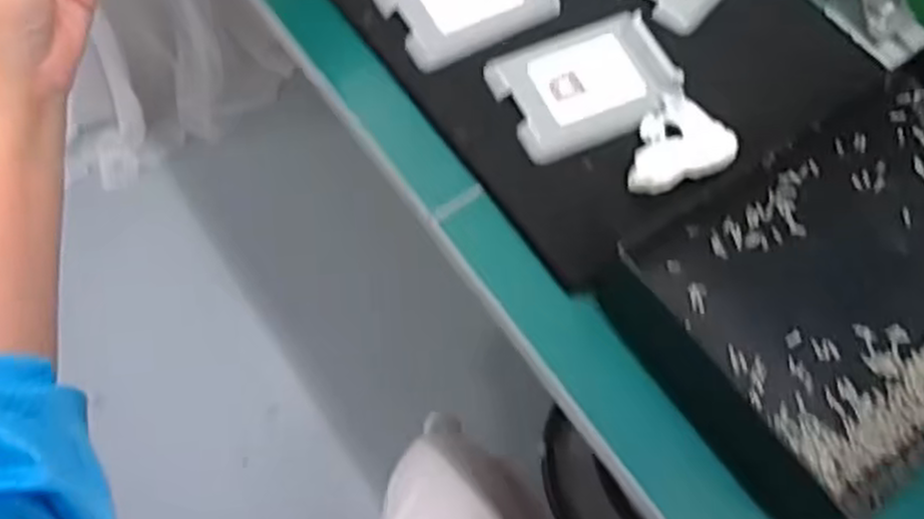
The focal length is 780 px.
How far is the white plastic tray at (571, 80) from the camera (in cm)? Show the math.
Edges: (516, 129), (676, 67)
Physical size ≈ 10.3 cm
Size in the image = √((676 - 516)² + (129 - 67)²) = 172 px
Distance = focal length × physical size / size in the image = 780 × 10.3 / 172 = 46.7 cm
